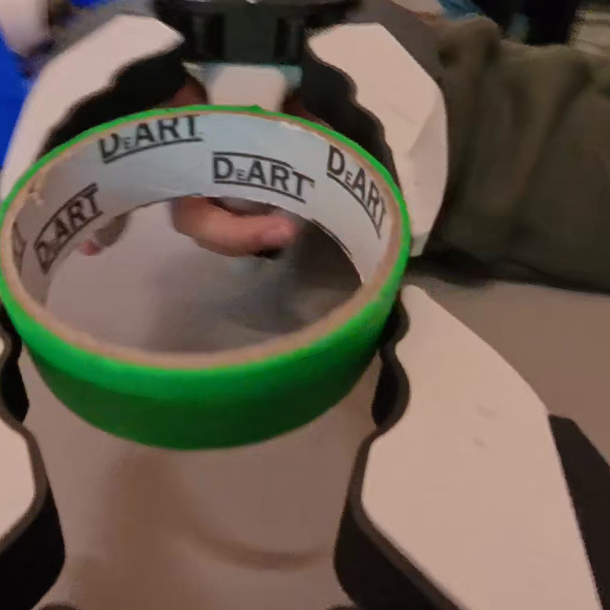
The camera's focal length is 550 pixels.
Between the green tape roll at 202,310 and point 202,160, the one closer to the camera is point 202,160.
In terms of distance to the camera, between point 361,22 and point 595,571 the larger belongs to point 361,22.
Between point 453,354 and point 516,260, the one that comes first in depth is point 453,354.
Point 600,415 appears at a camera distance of 26.9 cm.
